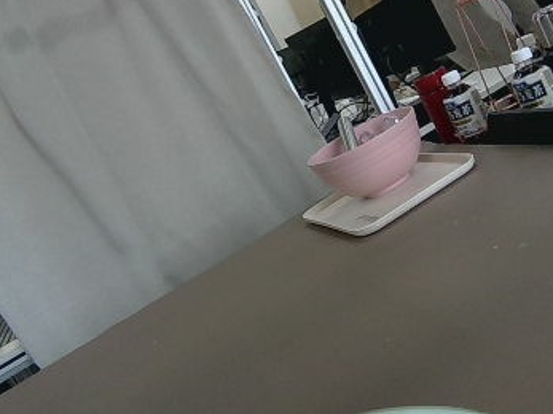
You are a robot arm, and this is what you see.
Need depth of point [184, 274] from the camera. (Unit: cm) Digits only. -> 193.2
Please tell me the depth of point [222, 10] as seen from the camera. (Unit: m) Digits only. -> 1.914
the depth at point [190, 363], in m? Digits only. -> 0.938
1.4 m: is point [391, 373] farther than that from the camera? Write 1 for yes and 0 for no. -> 0
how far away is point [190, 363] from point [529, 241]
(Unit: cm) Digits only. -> 44.6
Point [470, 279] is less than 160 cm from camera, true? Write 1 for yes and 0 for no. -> 1
